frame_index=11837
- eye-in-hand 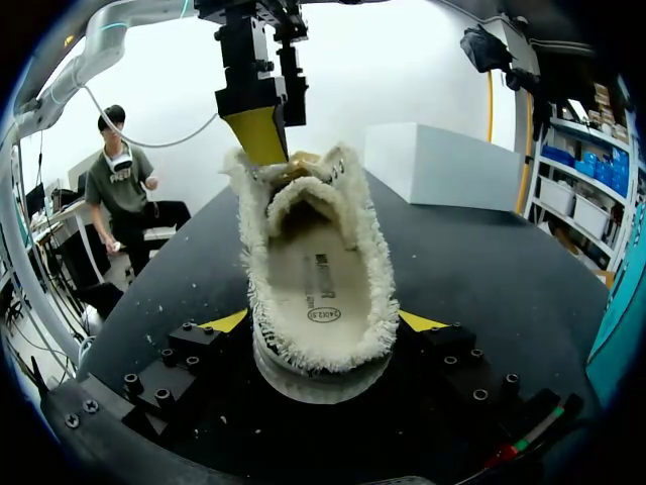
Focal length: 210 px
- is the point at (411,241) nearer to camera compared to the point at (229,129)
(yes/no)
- yes
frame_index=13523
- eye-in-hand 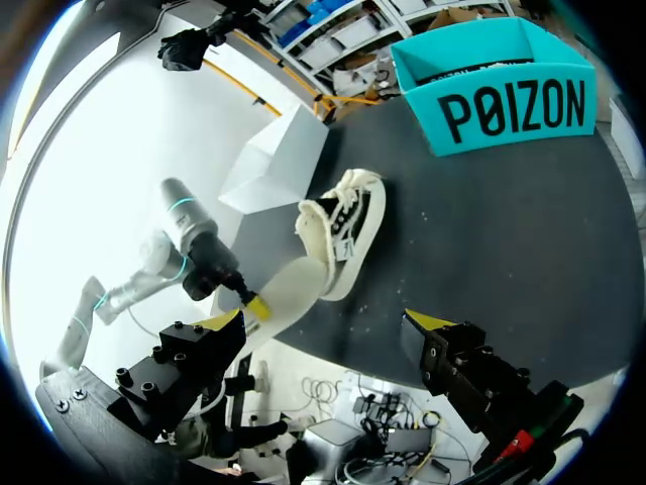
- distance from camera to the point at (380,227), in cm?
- Approximately 38.2 centimeters.
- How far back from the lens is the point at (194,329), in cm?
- Its depth is about 7.4 centimeters.
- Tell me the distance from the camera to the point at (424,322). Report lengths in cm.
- About 8.5 centimeters.
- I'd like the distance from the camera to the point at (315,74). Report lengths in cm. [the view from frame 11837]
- I'd say 116.3 centimeters.
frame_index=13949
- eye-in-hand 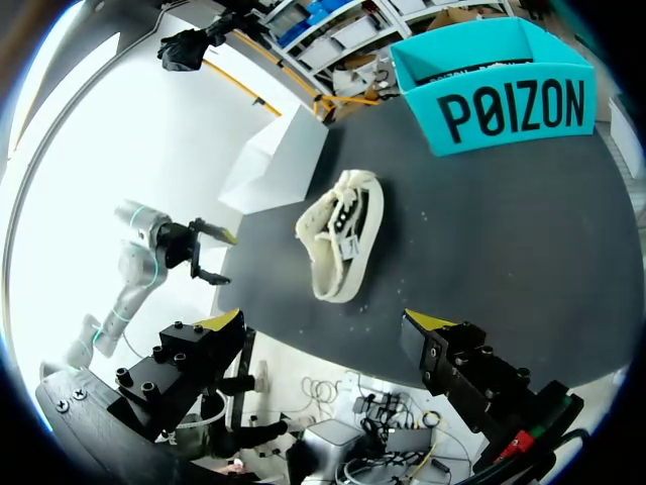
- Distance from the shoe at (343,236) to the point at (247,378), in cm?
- I get 166.4 centimeters.
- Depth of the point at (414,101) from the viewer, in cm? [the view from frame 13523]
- About 25.1 centimeters from the camera.
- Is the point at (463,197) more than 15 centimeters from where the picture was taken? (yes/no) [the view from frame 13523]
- yes
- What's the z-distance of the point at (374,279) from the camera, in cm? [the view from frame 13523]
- Maybe 34.8 centimeters.
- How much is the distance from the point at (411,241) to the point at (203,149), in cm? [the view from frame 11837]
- Estimated: 160.8 centimeters.
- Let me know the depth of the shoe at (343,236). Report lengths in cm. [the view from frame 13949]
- Roughly 33.6 centimeters from the viewpoint.
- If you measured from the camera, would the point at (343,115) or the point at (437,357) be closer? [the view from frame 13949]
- The point at (437,357) is closest.
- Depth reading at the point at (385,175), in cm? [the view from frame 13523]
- 42.1 centimeters, roughly.
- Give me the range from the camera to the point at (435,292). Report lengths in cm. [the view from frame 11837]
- 15.2 centimeters, roughly.
